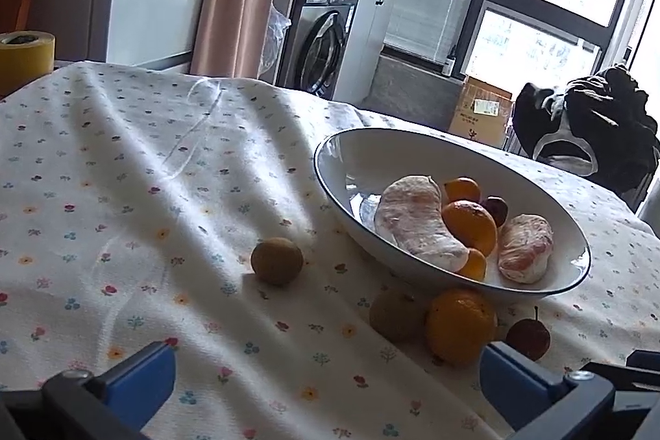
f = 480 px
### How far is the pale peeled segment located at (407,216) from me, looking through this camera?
That's 11.8 inches.

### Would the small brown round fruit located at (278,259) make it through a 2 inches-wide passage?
yes

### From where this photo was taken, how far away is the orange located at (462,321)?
I'd estimate 8.9 inches.

